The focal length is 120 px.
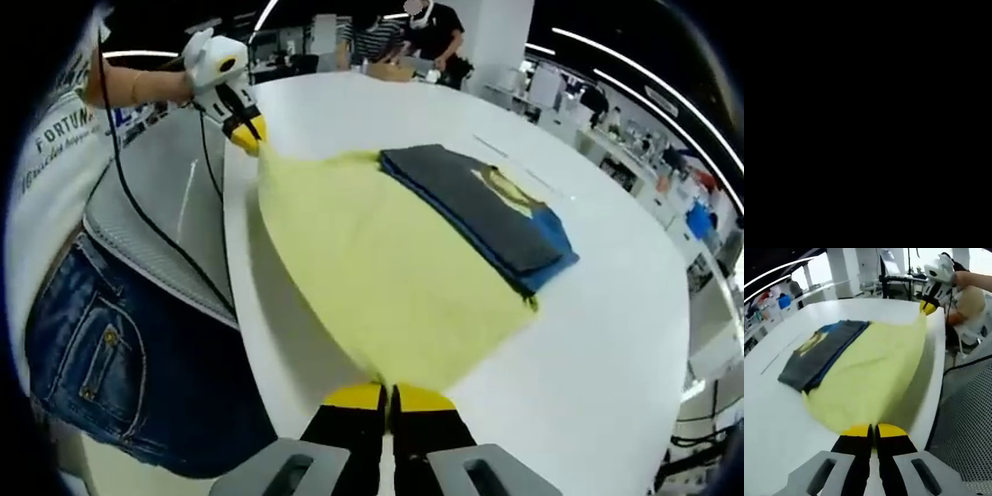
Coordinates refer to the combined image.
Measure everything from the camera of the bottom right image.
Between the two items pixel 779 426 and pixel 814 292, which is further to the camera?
pixel 814 292

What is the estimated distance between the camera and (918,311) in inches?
17.87

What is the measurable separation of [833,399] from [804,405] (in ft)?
0.23

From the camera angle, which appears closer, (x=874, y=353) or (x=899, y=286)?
(x=874, y=353)

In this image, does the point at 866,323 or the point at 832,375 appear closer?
the point at 832,375

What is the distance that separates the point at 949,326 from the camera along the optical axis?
75.4 cm

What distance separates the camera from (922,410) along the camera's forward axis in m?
0.18

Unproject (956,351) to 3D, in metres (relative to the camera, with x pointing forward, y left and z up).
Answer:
(0.820, -0.768, 0.184)

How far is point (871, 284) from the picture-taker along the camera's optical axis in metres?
2.72

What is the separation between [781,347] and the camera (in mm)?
435

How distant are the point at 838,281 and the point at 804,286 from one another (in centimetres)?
168.5

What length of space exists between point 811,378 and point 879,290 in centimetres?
263.4

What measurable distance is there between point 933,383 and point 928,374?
24mm

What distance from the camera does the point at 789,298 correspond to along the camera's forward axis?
5.726ft

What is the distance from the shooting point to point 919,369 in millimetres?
243

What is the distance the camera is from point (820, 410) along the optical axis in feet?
0.70

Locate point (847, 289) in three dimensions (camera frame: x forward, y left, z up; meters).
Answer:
(3.172, 0.697, 2.701)
